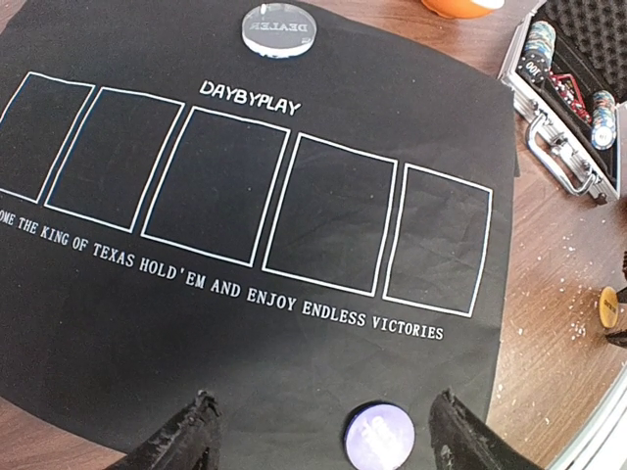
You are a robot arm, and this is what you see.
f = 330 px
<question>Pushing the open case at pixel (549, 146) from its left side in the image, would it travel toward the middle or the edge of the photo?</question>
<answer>The edge.</answer>
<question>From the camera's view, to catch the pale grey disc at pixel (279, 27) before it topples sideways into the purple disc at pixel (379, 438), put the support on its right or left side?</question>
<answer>Right.</answer>
